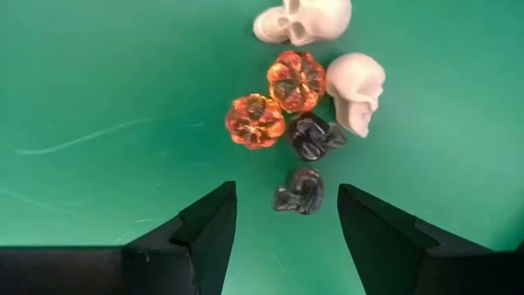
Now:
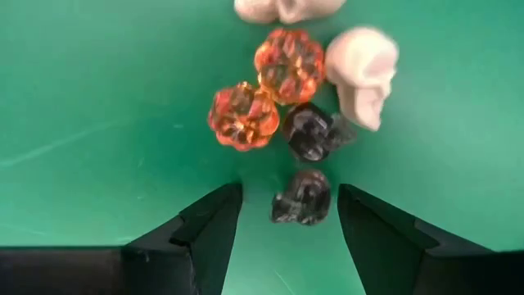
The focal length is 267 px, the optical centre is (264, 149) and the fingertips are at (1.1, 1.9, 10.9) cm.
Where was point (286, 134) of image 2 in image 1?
[289, 137]
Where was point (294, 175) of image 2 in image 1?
[294, 171]
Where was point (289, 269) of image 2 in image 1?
[287, 252]
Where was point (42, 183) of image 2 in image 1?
[73, 170]
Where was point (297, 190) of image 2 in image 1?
[296, 184]
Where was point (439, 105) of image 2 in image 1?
[419, 118]
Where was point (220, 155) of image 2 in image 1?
[232, 152]
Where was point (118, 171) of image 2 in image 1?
[142, 162]
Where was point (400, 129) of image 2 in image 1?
[388, 136]
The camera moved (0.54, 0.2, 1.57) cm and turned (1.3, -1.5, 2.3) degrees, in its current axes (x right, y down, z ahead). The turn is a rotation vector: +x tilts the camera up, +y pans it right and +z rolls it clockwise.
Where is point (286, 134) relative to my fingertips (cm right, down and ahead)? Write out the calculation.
Match in image 1: (289, 137)
Lens distortion: small
With the camera's turn undone = (289, 137) rotated by (-1.3, 1.5, -2.3) degrees = (296, 142)
Disparity in x = 296 - 286 = 10 px
Pixels from centre = 296 - 264 = 32 px
Depth = (focal length × move right - pixels from centre × move ahead) / disparity = (267 × 0.54 - 32 × 1.57) / 10 = (144.18 - 50.24) / 10 = 93.94 / 10 = 9.4 cm
Right of the camera = (x - centre x) × depth / focal length = (286 - 264) × 9.4 / 267 = 0.8 cm
Down from the camera = (y - centre y) × depth / focal length = (134 - 149) × 9.4 / 267 = -0.5 cm
From the fingertips = (right, down, depth) - fingertips = (0.8, -0.5, 9.4) - (1.1, 1.9, 10.9) = (-0.3, -2.4, -1.5) cm
Between the fingers? no
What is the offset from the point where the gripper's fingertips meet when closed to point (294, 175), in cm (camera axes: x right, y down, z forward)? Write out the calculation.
Match in image 1: (294, 171)
Lens distortion: small
With the camera's turn undone = (294, 171) rotated by (-1.3, 1.5, -2.3) degrees = (302, 176)
Disparity in x = 302 - 294 = 8 px, too small to triangulate
Estimated depth ≈ 9.9 cm
Right of the camera = (x - centre x) × depth / focal length = (294 - 264) × 9.9 / 267 = 1.1 cm
Down from the camera = (y - centre y) × depth / focal length = (175 - 149) × 9.9 / 267 = 1.0 cm
From the fingertips = (right, down, depth) - fingertips = (1.1, 1.0, 9.9) - (1.1, 1.9, 10.9) = (0.0, -0.9, -1.0) cm
Between the fingers? maybe
